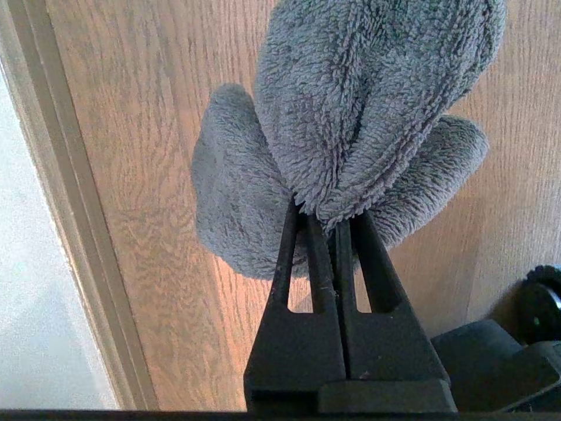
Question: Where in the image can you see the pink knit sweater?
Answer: pink knit sweater not found

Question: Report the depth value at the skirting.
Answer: 0.425 meters

